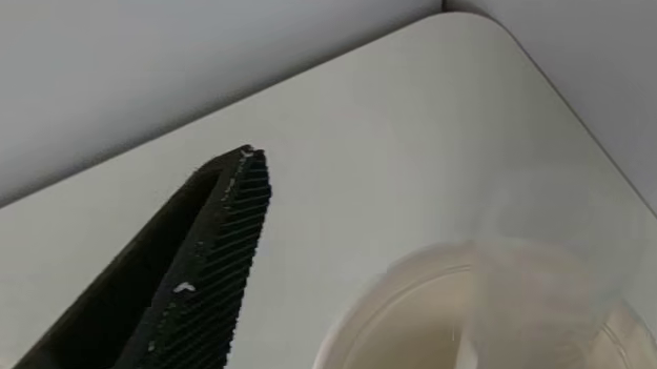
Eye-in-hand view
### Estimate the real-world distance between point [38, 184] and point [593, 115]. In cm, please.
22.6 cm.

### In this picture, how far from the camera is point [470, 257]? In cm, please.
15.6 cm.

### How far is it from point [448, 212] over to point [576, 289]? In cm, please.
11.4 cm.

### How far is point [470, 257] located from point [586, 113]? In cm, please.
12.4 cm.

### the depth at point [593, 115]? In cm, please.
24.7 cm.

### Point [576, 289] and point [283, 0]: which one is nearer to the camera?
Point [576, 289].

### How far does the camera sit from point [38, 184]? In cm, please.
30.7 cm.

